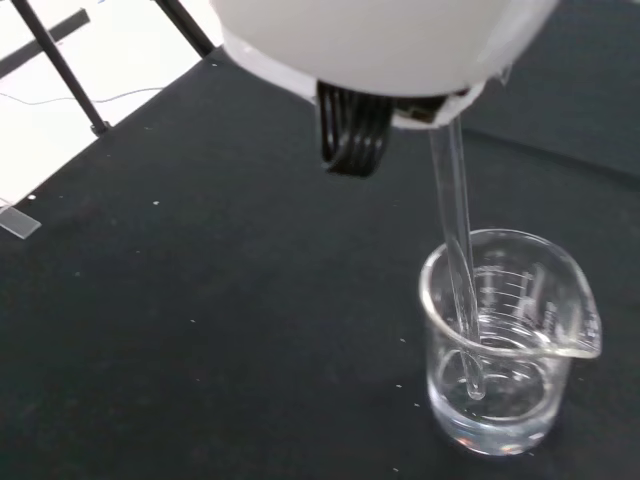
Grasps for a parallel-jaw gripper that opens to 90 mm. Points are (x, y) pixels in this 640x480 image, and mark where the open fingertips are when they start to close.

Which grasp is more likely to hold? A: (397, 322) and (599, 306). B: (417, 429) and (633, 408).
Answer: A

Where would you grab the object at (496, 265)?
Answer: [[403, 308], [613, 341]]

